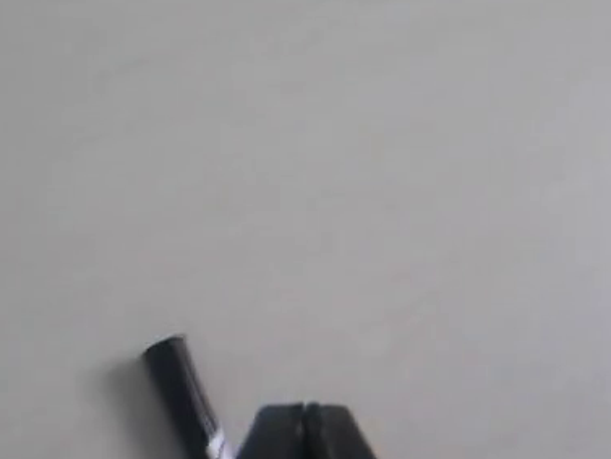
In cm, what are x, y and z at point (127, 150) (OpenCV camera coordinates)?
(-7.4, -3.3, 33.2)

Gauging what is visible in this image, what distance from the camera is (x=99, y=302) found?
309mm

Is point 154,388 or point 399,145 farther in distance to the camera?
point 399,145

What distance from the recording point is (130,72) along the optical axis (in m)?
0.343

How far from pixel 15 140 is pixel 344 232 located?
0.457 feet

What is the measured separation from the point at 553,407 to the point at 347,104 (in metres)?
0.156

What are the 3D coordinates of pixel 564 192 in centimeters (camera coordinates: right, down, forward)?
(11.6, -1.7, 35.9)

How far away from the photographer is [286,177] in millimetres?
339

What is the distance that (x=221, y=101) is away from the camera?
346mm

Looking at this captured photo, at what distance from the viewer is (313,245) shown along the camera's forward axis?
0.331 m

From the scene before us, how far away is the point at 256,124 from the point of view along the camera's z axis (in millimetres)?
345

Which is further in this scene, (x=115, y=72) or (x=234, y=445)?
(x=115, y=72)

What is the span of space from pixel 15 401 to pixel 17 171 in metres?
0.091

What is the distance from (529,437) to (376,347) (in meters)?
0.071

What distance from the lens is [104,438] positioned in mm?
293

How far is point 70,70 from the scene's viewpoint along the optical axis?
0.339 metres

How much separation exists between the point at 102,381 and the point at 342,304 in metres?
0.099

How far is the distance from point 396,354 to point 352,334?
19 mm

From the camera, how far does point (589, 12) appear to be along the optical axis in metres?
0.393

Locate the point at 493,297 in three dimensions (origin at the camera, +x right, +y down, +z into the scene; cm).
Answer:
(8.0, 2.9, 33.7)
